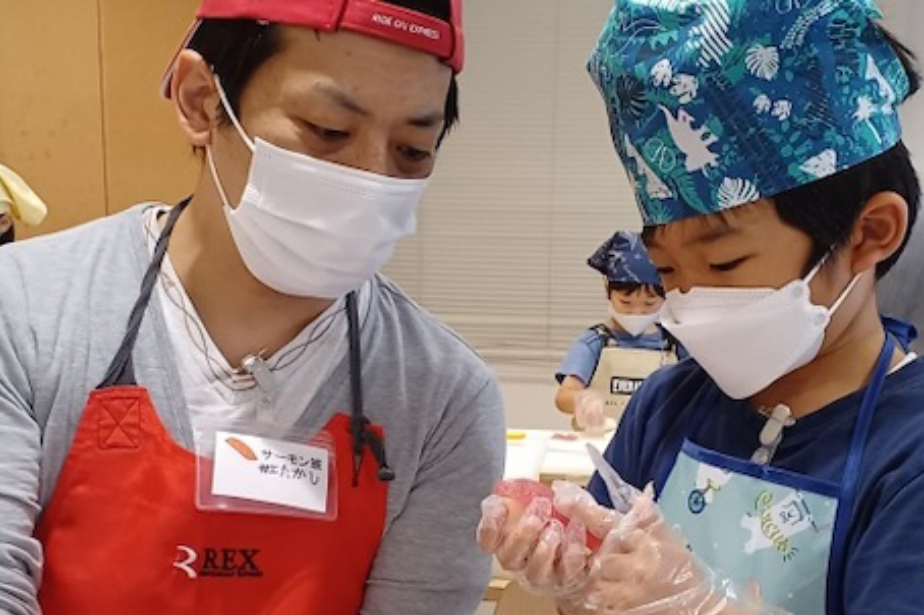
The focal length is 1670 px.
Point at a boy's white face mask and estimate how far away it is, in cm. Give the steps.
Location: (752, 330)
Edges: (668, 332), (831, 320)
Span in the image = sqrt((831 - 668)^2 + (332 - 320)^2) = 163 px
True span ≈ 12.4 cm
Distance = focal length * true span / span in the image = 1670 * 12.4 / 163 = 127.0 cm
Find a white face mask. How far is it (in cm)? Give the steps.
Location: (316, 218)
Edges: (220, 196), (410, 235)
Span in the image = sqrt((410 - 220)^2 + (235 - 196)^2) = 194 px
True span ≈ 15.0 cm
Distance = focal length * true span / span in the image = 1670 * 15.0 / 194 = 129.1 cm
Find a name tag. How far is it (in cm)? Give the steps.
Location: (271, 473)
Edges: (214, 459), (328, 485)
Span in the image = sqrt((328 - 214)^2 + (485 - 459)^2) = 117 px
True span ≈ 8.9 cm
Distance = focal length * true span / span in the image = 1670 * 8.9 / 117 = 127.0 cm
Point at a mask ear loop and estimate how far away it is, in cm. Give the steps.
Location: (210, 145)
Edges: (216, 74), (224, 206)
Span in the image = sqrt((224 - 216)^2 + (206 - 74)^2) = 132 px
True span ≈ 10.2 cm
Distance = focal length * true span / span in the image = 1670 * 10.2 / 132 = 129.0 cm
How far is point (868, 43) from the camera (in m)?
1.23
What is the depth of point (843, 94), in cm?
122.2
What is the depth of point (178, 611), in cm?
124.9
